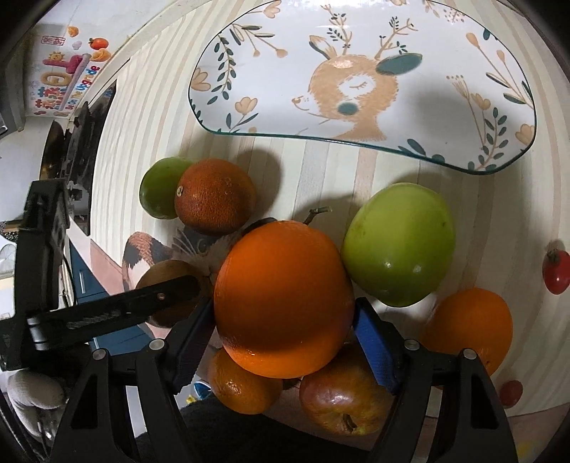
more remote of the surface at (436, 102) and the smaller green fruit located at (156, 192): the smaller green fruit located at (156, 192)
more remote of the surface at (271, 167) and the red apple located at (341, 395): the surface at (271, 167)
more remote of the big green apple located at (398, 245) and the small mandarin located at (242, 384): the small mandarin
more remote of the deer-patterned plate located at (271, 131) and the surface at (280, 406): the surface at (280, 406)
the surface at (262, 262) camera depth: 9.1 centimetres
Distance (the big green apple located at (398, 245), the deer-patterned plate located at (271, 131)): 10.0 centimetres
